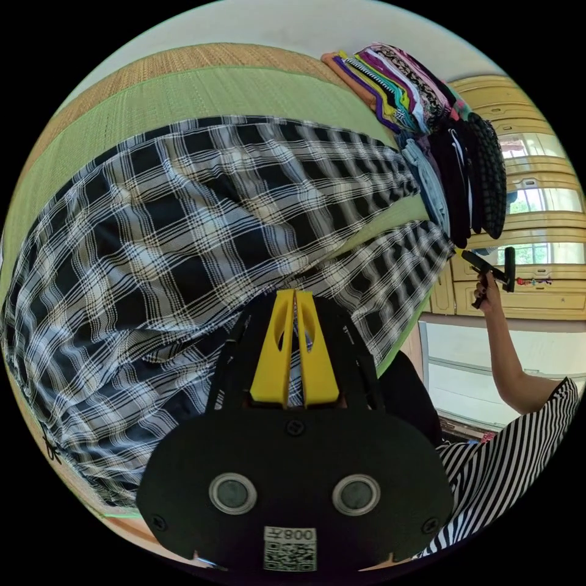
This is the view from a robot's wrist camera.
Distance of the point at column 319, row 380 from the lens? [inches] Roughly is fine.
Estimated at 3 inches.
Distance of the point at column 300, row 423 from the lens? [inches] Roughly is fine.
Estimated at 2 inches.
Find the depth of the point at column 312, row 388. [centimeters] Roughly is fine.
Close to 6 centimeters.
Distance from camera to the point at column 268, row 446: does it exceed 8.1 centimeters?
No
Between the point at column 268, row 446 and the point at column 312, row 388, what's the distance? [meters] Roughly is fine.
I'd say 0.03 meters.
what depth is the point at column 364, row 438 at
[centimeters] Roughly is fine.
Its depth is about 4 centimeters.
